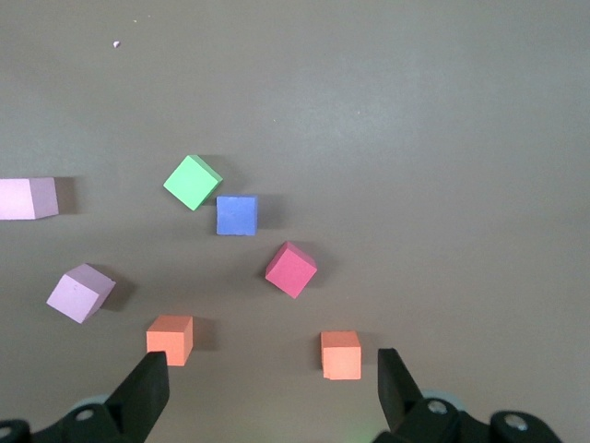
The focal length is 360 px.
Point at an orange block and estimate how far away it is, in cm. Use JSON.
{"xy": [169, 334], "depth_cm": 57.1}
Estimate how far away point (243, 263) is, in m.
0.615
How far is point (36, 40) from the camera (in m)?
0.548
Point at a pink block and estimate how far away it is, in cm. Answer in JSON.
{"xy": [291, 268], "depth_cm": 55.5}
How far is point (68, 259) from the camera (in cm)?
61.0
